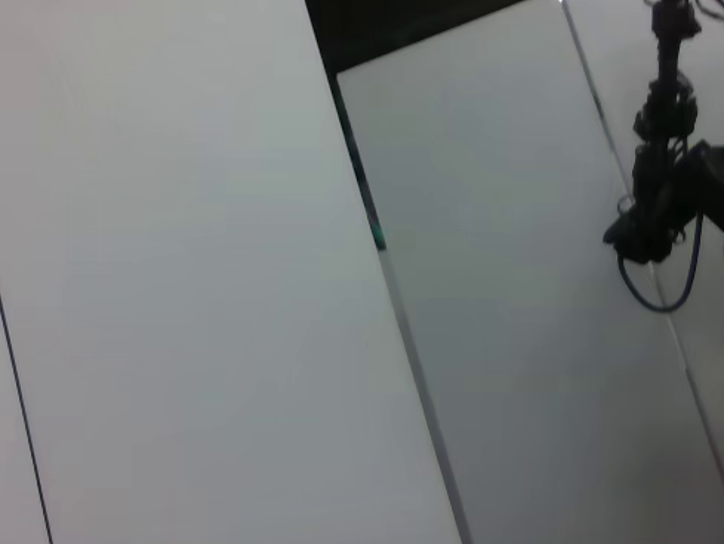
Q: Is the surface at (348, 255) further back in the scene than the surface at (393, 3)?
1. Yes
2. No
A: 2. No
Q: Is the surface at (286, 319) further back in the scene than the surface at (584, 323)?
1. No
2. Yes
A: 1. No
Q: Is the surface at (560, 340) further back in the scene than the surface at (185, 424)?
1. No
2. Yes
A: 2. Yes
